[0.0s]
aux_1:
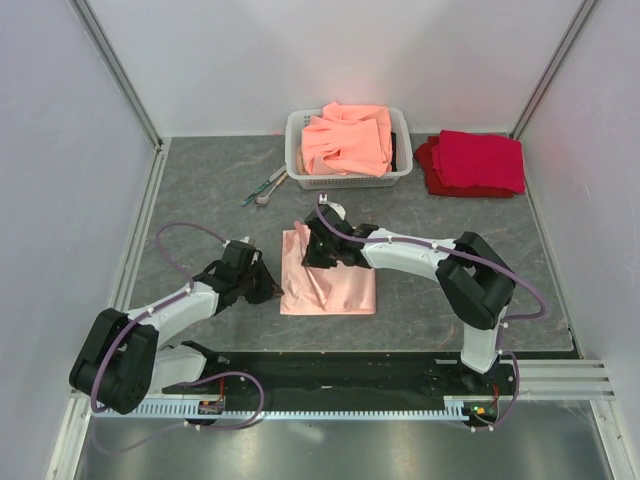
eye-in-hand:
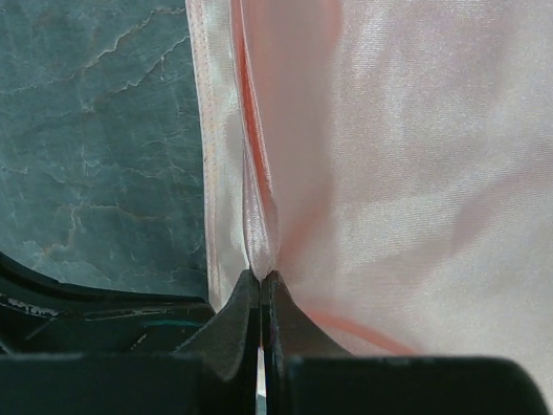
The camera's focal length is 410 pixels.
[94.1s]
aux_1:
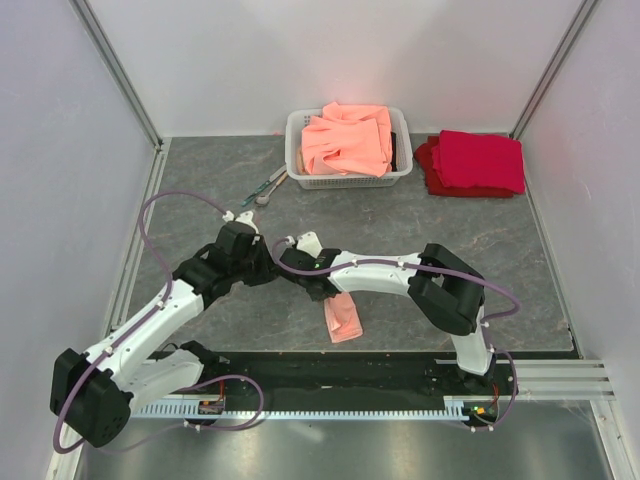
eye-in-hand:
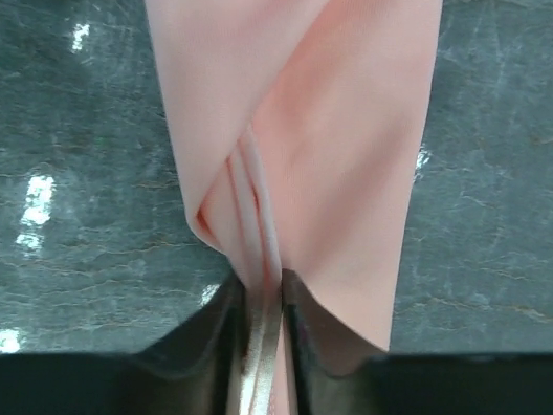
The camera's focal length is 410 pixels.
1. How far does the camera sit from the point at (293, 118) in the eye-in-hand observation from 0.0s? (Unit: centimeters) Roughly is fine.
17 cm.
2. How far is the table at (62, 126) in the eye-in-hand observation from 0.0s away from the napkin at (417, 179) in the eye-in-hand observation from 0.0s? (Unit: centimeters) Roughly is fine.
22 cm.
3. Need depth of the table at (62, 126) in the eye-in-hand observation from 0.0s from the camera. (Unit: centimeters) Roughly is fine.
26 cm.
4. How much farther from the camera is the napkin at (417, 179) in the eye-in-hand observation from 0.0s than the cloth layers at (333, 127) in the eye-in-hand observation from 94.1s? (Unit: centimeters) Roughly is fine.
2 cm.
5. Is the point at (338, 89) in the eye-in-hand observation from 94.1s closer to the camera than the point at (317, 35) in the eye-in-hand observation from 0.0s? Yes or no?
Yes.
